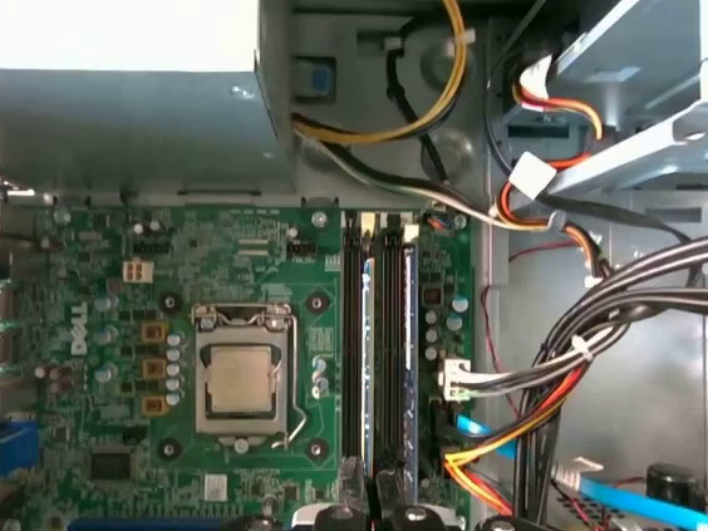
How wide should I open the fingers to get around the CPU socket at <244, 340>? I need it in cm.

5.0

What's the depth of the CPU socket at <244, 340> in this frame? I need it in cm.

25.2

